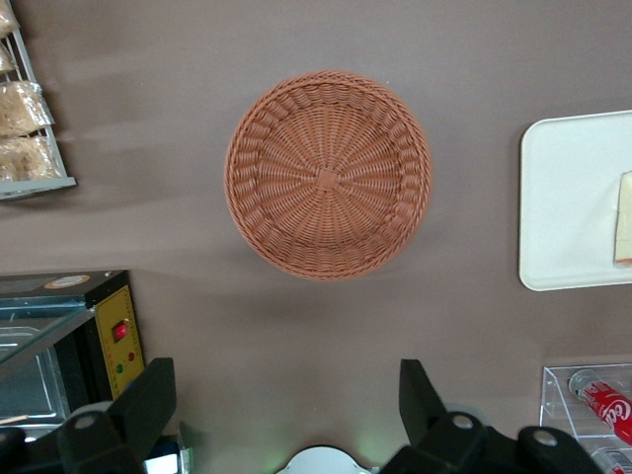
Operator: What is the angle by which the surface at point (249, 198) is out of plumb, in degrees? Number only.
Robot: 36
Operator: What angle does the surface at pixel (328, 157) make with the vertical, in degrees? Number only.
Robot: 89
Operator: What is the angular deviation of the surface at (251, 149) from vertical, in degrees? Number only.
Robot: 34
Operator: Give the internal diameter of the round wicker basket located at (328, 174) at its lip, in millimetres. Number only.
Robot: 273
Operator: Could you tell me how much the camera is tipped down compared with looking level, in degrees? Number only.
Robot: 77
